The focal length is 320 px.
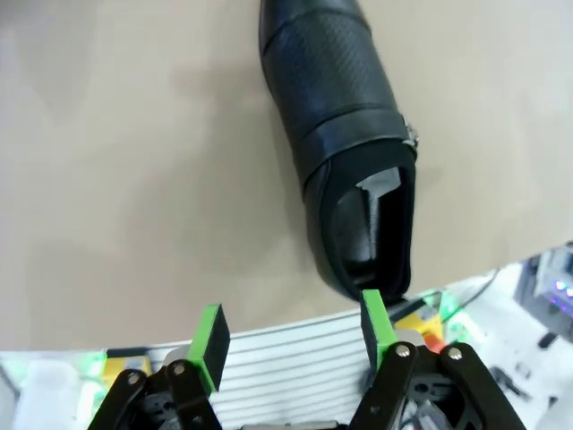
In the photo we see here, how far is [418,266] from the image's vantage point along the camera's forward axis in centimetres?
33.4

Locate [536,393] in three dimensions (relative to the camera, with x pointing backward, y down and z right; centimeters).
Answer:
(-36.2, 28.3, 40.5)

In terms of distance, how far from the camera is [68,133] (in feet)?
0.675

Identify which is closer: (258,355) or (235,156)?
(235,156)

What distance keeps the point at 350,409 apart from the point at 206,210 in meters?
0.581

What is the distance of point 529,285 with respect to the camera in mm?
1887

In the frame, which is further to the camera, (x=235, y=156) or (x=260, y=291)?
(x=260, y=291)

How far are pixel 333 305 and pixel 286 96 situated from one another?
0.692 ft

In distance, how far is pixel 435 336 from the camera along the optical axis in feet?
1.566

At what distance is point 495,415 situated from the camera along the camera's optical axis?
63 mm

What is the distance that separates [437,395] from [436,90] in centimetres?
27.0

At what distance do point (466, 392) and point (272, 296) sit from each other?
0.234 meters

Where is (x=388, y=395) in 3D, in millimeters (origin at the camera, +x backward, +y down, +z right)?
(-78, 48, 27)

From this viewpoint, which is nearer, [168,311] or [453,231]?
[168,311]

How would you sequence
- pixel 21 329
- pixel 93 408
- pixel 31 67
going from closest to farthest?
1. pixel 31 67
2. pixel 21 329
3. pixel 93 408

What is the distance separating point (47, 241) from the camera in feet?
0.746

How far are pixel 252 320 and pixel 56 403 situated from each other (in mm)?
369

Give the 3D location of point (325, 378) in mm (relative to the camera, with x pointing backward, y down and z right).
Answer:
(-556, 294, 68)

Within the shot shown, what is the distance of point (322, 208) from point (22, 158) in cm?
24.3

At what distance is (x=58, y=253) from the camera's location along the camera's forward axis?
23.3 cm

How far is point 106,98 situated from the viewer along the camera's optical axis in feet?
0.676

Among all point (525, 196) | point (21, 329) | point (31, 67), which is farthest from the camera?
point (525, 196)

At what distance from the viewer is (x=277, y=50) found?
194mm
